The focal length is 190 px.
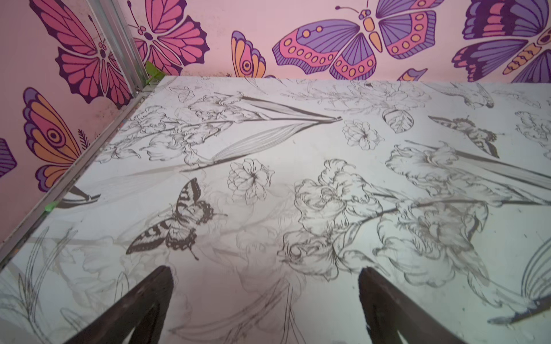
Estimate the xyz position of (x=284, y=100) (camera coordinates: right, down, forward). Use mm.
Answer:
(31, -114, 344)

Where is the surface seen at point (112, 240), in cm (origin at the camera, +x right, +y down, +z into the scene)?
(-14.5, 6.4, 18.2)

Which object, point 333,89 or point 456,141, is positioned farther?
point 333,89

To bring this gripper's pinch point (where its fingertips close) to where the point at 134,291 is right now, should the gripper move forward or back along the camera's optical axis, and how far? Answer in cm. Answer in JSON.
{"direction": "back", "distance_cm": 1.9}

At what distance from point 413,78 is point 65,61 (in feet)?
2.04

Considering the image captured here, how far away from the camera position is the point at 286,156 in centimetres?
25.3

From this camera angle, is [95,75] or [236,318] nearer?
[236,318]

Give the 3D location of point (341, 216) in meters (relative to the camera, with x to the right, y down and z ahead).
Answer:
(0.076, 0.045, 0.197)

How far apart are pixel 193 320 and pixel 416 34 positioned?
20.53 inches

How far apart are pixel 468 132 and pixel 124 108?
609mm

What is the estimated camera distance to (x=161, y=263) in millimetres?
169

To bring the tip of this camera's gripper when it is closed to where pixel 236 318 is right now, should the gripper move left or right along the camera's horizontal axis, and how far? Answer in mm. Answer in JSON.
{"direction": "left", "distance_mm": 22}

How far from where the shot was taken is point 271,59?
15.77 inches

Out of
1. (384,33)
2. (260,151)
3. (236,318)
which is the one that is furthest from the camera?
(384,33)

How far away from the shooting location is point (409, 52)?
37.8cm

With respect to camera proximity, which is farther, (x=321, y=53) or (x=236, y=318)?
(x=321, y=53)

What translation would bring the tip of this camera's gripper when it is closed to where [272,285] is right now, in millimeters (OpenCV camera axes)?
(5, 39, 62)

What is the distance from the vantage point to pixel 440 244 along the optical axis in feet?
0.58

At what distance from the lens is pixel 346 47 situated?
0.38m

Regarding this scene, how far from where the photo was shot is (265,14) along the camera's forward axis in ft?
1.15

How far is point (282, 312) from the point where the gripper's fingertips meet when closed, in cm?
7.3

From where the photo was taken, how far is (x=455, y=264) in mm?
166

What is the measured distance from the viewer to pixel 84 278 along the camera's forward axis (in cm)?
16.1

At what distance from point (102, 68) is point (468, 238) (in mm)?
568

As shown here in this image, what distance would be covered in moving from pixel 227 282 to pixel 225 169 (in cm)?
11.9

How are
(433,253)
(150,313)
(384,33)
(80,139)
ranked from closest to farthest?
(150,313) → (433,253) → (80,139) → (384,33)

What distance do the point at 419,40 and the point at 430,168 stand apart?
10.79 inches
